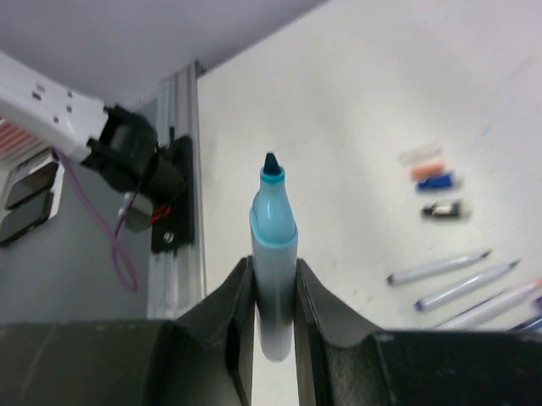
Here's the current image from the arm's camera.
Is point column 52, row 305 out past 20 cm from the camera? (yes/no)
yes

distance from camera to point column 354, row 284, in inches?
12.9 in

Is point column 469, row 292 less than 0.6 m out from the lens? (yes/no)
yes

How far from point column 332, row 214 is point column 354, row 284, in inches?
3.3 in

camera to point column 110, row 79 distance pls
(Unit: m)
0.646 m

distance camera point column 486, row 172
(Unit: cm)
31.5 cm

